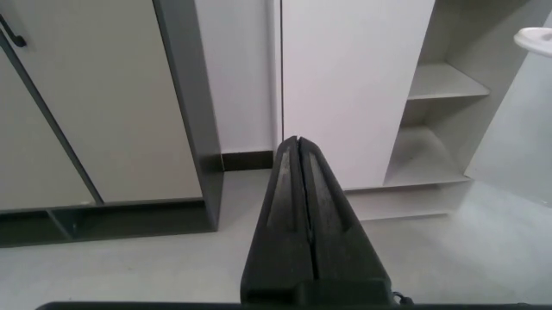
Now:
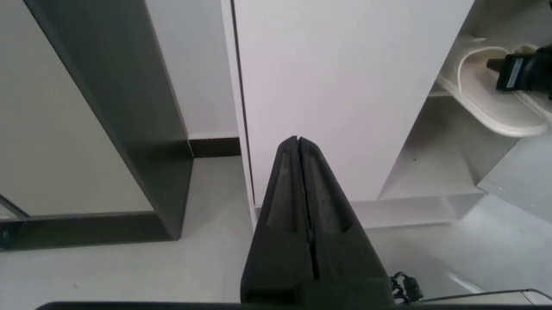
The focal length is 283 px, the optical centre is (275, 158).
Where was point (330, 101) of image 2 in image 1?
[343, 97]
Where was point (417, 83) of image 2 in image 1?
[401, 82]
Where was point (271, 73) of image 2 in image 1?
[302, 76]
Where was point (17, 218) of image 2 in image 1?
[95, 203]
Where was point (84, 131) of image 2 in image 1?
[167, 122]
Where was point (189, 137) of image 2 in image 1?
[222, 151]
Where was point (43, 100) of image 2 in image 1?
[147, 97]
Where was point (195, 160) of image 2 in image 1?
[225, 173]
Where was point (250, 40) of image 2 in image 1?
[290, 53]
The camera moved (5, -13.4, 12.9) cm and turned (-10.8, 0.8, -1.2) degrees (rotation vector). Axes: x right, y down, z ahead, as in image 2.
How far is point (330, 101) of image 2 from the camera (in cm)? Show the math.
Match in image 1: (343, 97)
Lens distortion: small
Without the rotation = (343, 97) rotated by (10.8, -0.8, 1.2) degrees = (345, 40)
Parallax in y = 40 - 101 = -61 px
Pixels from centre = 40 - 158 = -118 px
Depth = (focal length × move down - pixels from centre × move ahead) / parallax = (283 × (-13.4) - (-118) × 12.9) / (-61) = (-3792.2 - (-1522.2)) / (-61) = -2270 / (-61) = 37.2 cm
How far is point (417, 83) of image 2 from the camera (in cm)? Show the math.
Match in image 1: (401, 82)
Lens distortion: small
Without the rotation = (401, 82) rotated by (10.8, -0.8, 1.2) degrees = (407, 25)
Parallax in y = 25 - 83 = -58 px
Pixels from centre = 25 - 158 = -133 px
Depth = (focal length × move down - pixels from centre × move ahead) / parallax = (283 × (-13.4) - (-133) × 12.9) / (-58) = (-3792.2 - (-1715.7)) / (-58) = -2076.5 / (-58) = 35.8 cm
